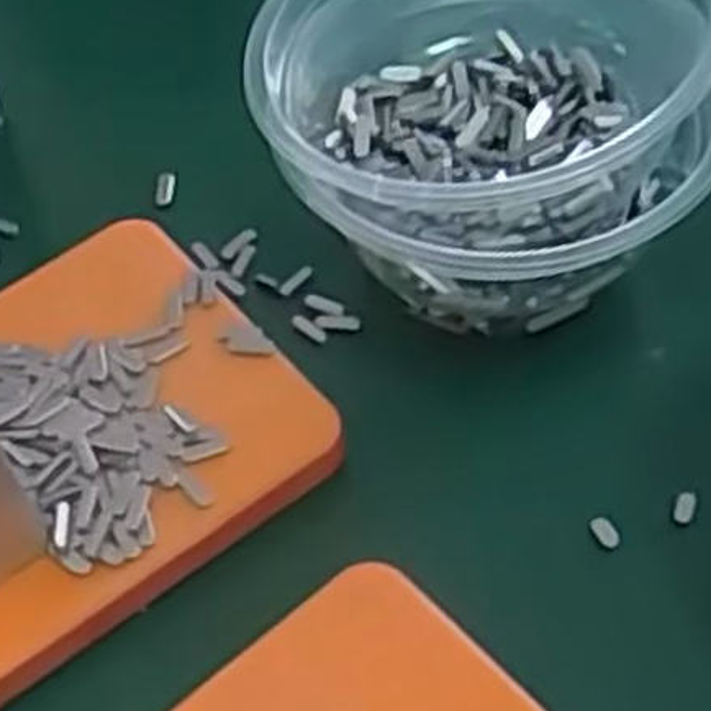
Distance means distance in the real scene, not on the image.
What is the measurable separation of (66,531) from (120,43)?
449 millimetres

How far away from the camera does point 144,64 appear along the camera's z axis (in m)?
0.704

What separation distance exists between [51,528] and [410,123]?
5.60 inches

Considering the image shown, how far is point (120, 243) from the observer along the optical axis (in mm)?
356

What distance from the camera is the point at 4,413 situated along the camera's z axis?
0.320 metres

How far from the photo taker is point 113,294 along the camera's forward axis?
34.9 centimetres

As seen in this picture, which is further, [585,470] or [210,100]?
[210,100]

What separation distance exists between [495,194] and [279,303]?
2.82 inches

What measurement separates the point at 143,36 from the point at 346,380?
0.404 meters

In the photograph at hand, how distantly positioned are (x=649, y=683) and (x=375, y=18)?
0.606ft

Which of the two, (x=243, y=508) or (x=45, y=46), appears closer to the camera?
(x=243, y=508)

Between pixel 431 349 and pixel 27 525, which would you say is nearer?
pixel 27 525

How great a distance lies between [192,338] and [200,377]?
0.013 metres

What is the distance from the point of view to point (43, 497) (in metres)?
0.305

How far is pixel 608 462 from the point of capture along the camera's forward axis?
322mm

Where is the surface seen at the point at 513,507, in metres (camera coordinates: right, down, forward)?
(0.039, 0.037, 0.319)

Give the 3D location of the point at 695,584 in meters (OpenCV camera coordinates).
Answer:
(0.079, 0.053, 0.304)

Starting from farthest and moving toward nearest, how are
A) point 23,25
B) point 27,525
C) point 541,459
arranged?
point 23,25
point 541,459
point 27,525

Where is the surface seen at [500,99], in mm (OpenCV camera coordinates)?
(38, -67, 347)

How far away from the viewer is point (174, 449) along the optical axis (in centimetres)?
31.5

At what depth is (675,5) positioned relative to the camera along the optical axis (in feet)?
1.092

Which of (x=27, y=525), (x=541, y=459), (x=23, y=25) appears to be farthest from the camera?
(x=23, y=25)

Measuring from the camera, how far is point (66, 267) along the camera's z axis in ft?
1.159
